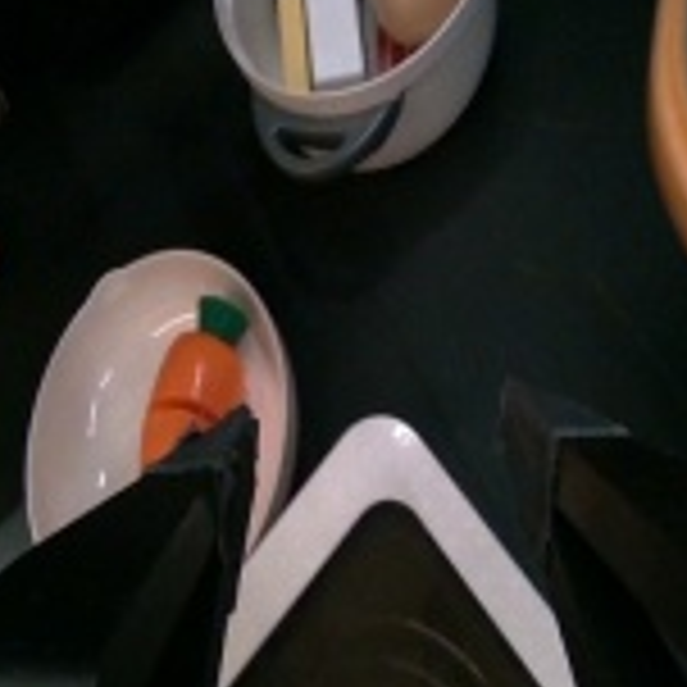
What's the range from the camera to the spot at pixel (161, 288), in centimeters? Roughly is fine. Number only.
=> 30
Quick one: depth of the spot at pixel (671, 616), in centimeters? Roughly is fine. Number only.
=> 9
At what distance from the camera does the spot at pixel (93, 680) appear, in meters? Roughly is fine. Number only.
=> 0.07
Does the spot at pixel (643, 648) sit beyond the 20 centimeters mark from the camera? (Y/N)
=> N
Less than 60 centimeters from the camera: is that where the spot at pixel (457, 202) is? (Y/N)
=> Y
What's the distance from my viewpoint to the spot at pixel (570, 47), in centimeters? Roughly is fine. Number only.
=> 30
